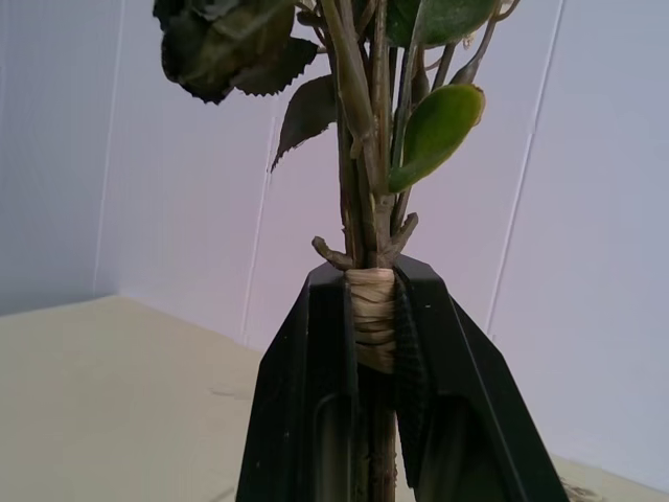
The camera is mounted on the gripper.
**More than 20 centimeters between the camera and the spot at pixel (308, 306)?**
no

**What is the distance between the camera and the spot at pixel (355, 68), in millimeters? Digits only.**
75

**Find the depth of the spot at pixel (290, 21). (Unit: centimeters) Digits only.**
7.7

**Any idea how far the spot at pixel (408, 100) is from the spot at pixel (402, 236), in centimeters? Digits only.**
2.7

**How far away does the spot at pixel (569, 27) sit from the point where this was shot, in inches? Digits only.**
20.7

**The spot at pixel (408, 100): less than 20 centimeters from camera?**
yes

